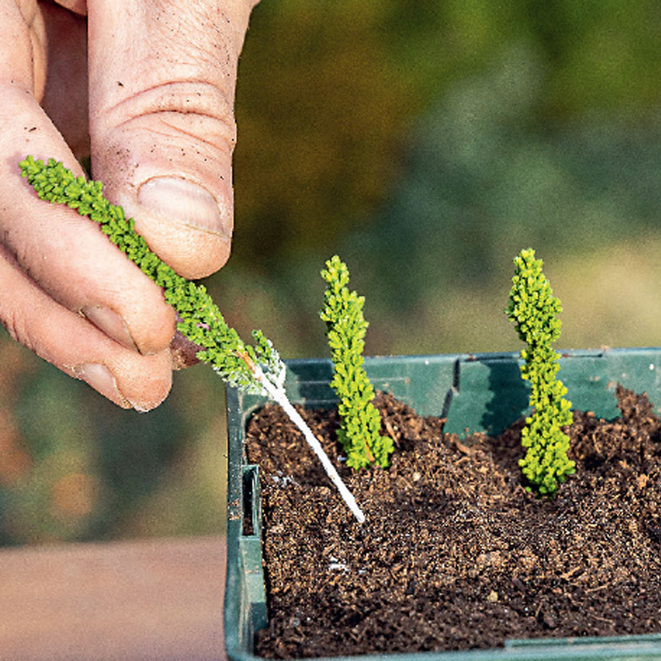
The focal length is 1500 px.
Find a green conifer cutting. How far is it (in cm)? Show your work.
Location: (183, 301)
Opposite edges: (30, 155), (363, 519)
Size in the image = √((363 - 30)² + (519 - 155)²) = 493 px
Real size ≈ 7.6 cm
Depth = focal length × real size / size in the image = 1500 × 7.6 / 493 = 23.1 cm
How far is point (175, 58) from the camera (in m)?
0.236
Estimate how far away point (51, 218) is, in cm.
22.8
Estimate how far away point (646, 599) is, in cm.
22.6
